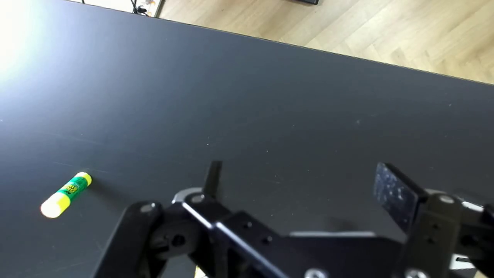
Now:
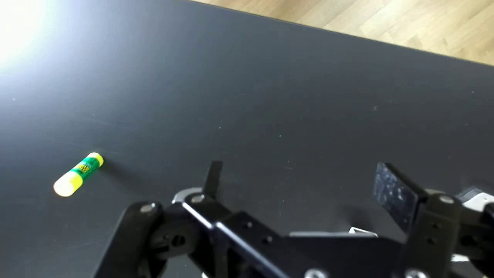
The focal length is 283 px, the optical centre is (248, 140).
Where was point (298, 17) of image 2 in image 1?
[285, 32]
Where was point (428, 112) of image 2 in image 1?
[412, 125]
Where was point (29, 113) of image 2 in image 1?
[16, 134]
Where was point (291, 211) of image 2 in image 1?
[282, 225]
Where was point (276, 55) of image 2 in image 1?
[263, 73]
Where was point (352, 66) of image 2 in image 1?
[337, 83]
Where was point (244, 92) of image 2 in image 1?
[232, 109]
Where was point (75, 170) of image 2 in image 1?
[62, 190]
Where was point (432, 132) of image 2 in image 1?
[417, 144]
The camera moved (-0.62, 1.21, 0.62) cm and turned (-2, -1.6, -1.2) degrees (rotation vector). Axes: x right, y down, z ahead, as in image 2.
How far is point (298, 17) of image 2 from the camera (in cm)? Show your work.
Match in image 1: (285, 32)
Lens distortion: small
Without the rotation = (285, 32) rotated by (2, 1.6, 1.2) degrees = (296, 21)
Parallax in y = 21 - 17 = 4 px, too small to triangulate
Estimated depth ≈ 122.2 cm
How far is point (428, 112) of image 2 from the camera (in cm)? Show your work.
Match in image 1: (412, 125)
Lens distortion: small
Without the rotation = (412, 125) rotated by (2, 1.6, 1.2) degrees = (424, 118)
Parallax in y = 118 - 112 = 6 px, too small to triangulate
Estimated depth ≈ 57.0 cm
